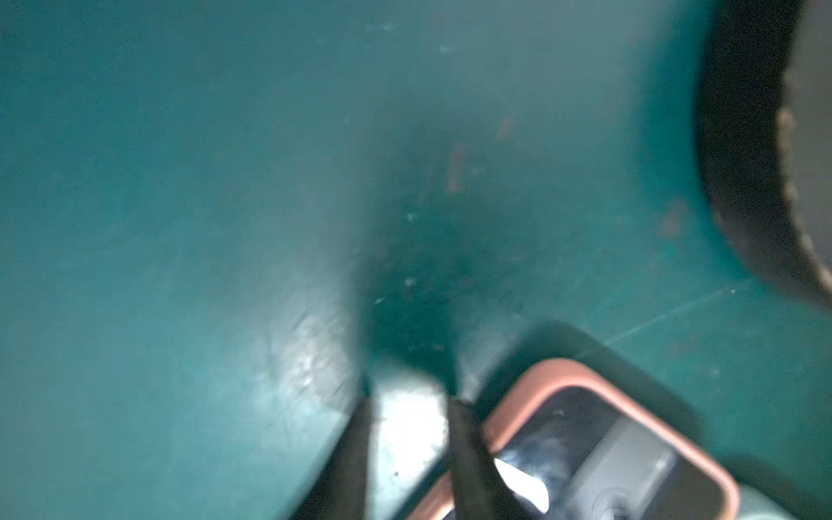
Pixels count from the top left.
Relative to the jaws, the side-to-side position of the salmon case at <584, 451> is 5.4 cm to the right.
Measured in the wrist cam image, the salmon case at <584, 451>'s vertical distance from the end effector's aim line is 0.5 cm down.
